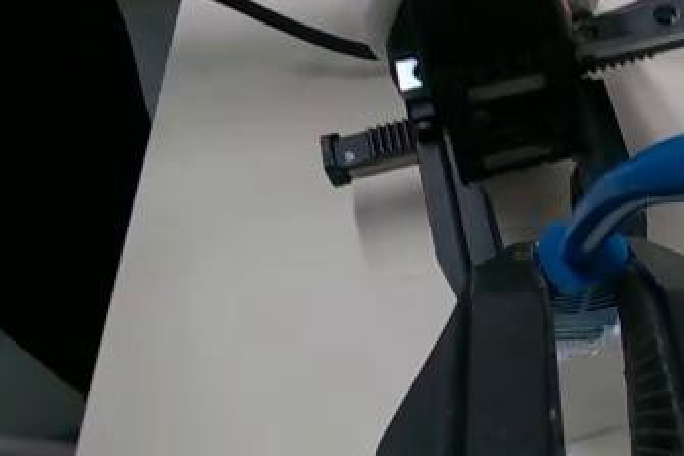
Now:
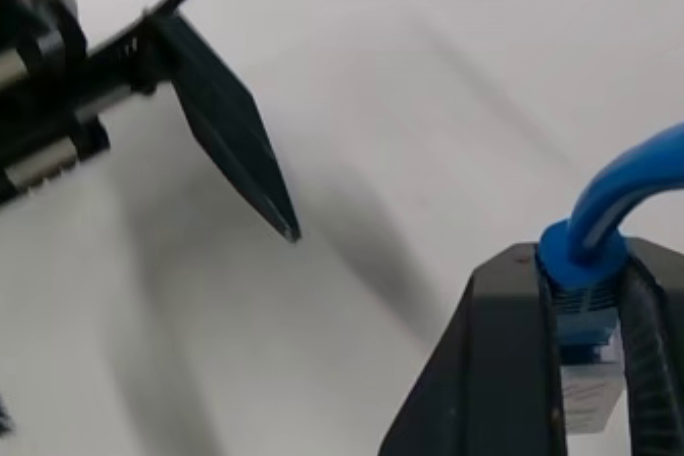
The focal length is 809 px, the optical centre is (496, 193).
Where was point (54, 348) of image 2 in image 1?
[288, 164]
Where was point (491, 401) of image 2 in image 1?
on the gripper
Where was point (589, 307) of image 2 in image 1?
on the gripper
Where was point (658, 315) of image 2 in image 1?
on the gripper
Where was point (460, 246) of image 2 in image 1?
out of view
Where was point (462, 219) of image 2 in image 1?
out of view
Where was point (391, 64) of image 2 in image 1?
out of view
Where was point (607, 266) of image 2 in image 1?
on the gripper
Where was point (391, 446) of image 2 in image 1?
on the gripper
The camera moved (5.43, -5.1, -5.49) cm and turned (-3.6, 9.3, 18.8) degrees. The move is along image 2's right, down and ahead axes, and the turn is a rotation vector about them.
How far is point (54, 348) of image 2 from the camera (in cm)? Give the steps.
Match in image 1: (288, 164)
Lens distortion: small
With the camera's turn undone = (288, 164) rotated by (3.6, -9.3, -18.8) degrees = (136, 206)
Shift in y = 206 - 348 = -142 px
Pixels from centre = 206 - 193 = 13 px
Depth = (focal length * move down - pixels from centre * move ahead) / shift = (809 * (-5.1) - 13 * (-5.49)) / (-142) = (-4125.9 - (-71.37)) / (-142) = -4054.53 / (-142) = 28.6 cm
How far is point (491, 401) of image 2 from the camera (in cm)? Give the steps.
Match in image 1: it moves with the camera, so can't triangulate
Estimated depth ~ 6.6 cm
